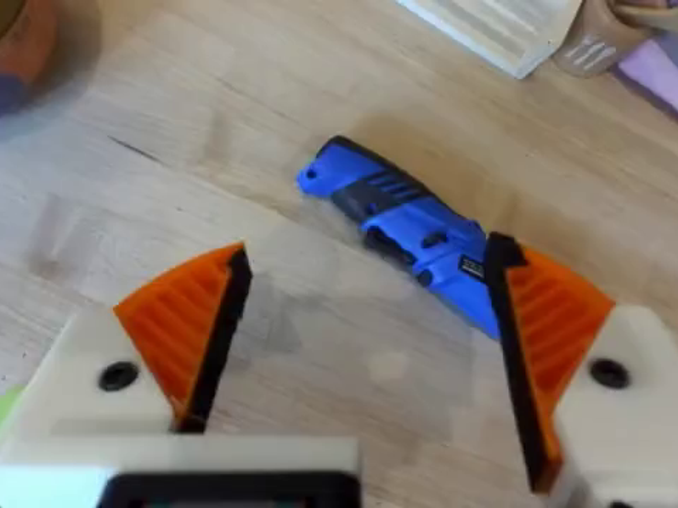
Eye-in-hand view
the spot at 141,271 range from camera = 13.0in
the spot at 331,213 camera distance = 14.5in
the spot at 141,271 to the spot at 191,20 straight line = 7.5in
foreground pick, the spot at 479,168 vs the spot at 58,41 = The spot at 58,41
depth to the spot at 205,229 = 13.6in
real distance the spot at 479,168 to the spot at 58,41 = 12.4in
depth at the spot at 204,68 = 14.7in
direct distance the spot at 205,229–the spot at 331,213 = 3.4in
